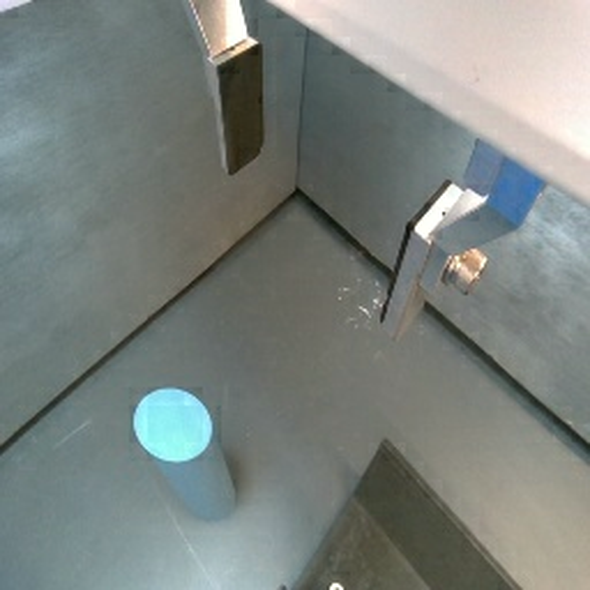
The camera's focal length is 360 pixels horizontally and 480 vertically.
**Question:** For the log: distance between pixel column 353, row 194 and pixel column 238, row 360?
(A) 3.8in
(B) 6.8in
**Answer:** (B)

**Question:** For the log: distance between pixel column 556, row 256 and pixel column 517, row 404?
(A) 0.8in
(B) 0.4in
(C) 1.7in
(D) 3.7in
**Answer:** (D)

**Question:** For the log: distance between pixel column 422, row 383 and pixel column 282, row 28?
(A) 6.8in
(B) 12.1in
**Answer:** (B)

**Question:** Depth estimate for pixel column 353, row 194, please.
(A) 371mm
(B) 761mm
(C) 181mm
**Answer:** (A)

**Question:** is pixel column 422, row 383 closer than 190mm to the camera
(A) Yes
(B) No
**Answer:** (B)

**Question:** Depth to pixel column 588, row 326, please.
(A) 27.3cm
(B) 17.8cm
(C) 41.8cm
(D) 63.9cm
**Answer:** (A)

